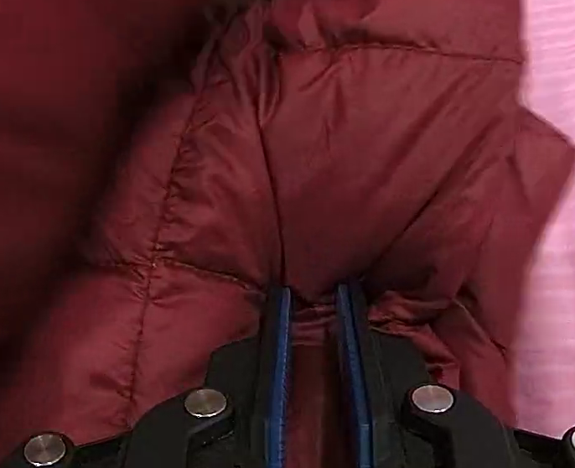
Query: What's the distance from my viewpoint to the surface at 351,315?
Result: 10.7 centimeters
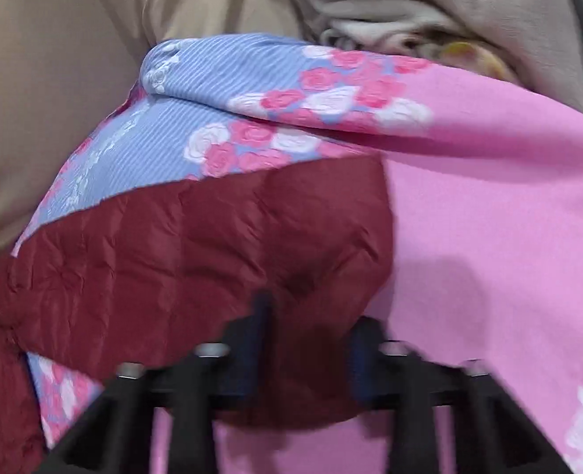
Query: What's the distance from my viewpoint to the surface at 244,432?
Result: 10.3 centimeters
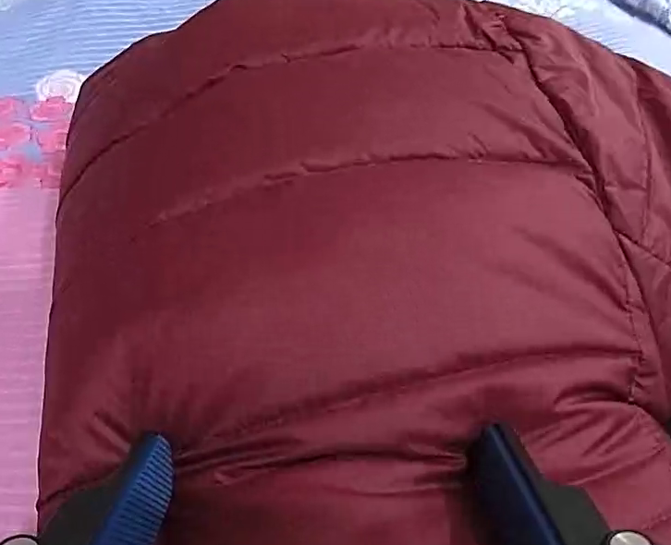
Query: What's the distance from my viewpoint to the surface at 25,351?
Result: 19.6 centimeters
